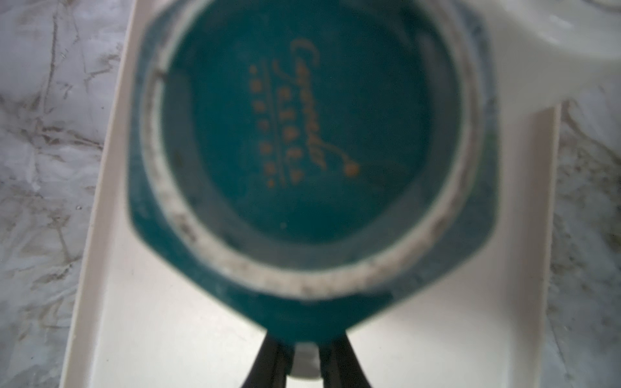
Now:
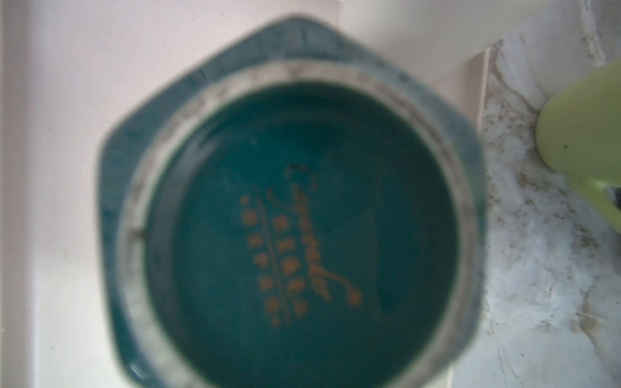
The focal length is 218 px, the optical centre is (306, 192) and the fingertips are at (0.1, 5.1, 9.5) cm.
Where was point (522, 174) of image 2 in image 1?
[611, 234]
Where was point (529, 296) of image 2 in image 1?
out of view
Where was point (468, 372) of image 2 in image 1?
out of view
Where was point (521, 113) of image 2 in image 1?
[605, 165]
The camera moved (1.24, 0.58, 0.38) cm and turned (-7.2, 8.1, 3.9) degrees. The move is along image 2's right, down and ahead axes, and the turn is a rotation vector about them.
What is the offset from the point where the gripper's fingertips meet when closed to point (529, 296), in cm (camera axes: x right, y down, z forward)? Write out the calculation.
In image 1: out of view, so can't triangulate
Estimated depth ≈ 16.3 cm
Right of the camera ≈ 16.8 cm
Down from the camera ≈ 7.3 cm
Offset = (right, down, depth) - fingertips = (16.8, 7.3, 16.3) - (0.1, 5.1, 9.5) = (16.7, 2.2, 6.8) cm
Between the fingers? no
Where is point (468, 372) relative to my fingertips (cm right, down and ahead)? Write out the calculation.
In image 1: out of view, so can't triangulate
Estimated depth ≈ 16.3 cm
Right of the camera ≈ 12.2 cm
Down from the camera ≈ 12.6 cm
Offset = (right, down, depth) - fingertips = (12.2, 12.6, 16.3) - (0.1, 5.1, 9.5) = (12.1, 7.5, 6.8) cm
Between the fingers? no
